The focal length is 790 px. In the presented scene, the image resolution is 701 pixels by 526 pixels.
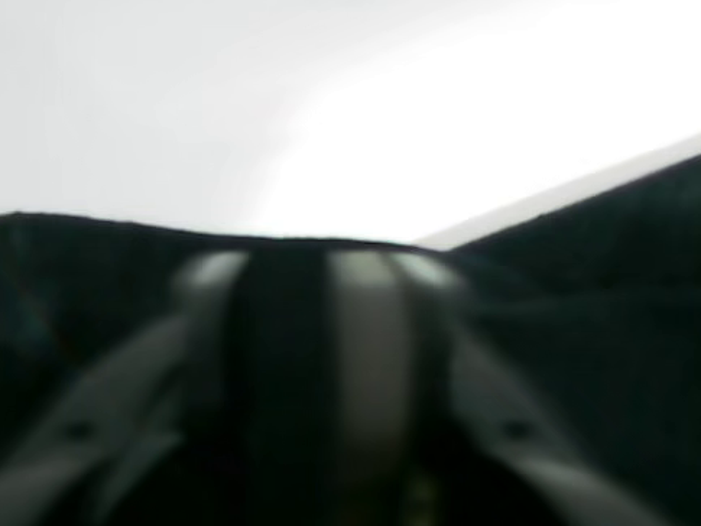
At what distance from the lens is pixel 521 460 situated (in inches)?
3.15

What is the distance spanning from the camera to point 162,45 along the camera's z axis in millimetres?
160

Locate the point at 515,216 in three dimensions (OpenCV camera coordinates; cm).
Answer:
(3.1, -0.9, 15.5)

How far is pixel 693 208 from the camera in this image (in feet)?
0.47

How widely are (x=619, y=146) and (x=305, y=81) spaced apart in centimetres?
6.2

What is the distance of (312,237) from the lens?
155mm

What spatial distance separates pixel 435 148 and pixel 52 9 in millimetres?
82

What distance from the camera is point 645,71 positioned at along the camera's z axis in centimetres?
15.8

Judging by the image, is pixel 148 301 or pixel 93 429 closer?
pixel 93 429

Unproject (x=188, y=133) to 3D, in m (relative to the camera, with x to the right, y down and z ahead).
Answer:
(-0.032, -0.025, 0.158)

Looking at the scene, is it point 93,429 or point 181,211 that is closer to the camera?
point 93,429

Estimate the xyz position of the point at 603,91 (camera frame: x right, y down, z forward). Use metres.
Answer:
(0.048, -0.032, 0.158)

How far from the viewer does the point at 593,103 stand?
158mm

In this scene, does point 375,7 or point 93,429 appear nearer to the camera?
point 93,429

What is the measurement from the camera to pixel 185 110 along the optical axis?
15.9cm

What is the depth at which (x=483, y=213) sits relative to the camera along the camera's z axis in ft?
0.51

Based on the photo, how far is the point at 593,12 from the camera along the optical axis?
16.0 cm

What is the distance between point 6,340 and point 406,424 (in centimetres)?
6.7

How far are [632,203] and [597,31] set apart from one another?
3.6cm

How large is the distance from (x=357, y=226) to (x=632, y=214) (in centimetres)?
5.0

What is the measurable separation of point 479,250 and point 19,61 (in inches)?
3.90
